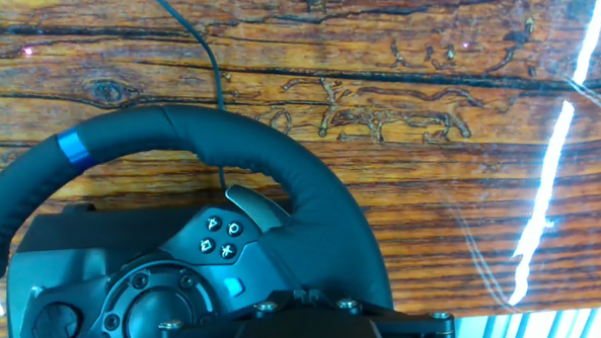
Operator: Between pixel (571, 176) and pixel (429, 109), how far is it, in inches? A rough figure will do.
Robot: about 6 inches
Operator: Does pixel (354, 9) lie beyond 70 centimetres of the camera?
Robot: no
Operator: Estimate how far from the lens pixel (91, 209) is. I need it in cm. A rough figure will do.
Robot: about 41 centimetres
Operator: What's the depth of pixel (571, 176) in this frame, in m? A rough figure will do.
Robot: about 0.43 metres
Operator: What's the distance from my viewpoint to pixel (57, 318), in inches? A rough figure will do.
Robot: about 11 inches
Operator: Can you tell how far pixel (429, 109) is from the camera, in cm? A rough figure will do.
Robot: about 39 centimetres
